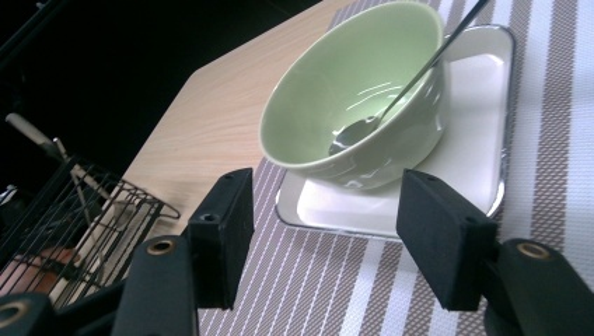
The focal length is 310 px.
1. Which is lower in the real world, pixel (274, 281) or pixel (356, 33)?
It's pixel (274, 281).
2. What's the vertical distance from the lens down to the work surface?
It's 6.5 inches up.
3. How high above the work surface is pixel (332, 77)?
Its height is 2.0 inches.
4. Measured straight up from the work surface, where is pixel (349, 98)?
Its height is 1.2 inches.
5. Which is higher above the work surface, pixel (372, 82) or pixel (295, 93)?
It's pixel (295, 93).
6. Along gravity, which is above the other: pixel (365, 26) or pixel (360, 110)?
Pixel (365, 26) is higher.
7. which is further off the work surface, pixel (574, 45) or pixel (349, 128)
It's pixel (349, 128).
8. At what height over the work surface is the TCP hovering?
I'd estimate 3.6 inches.
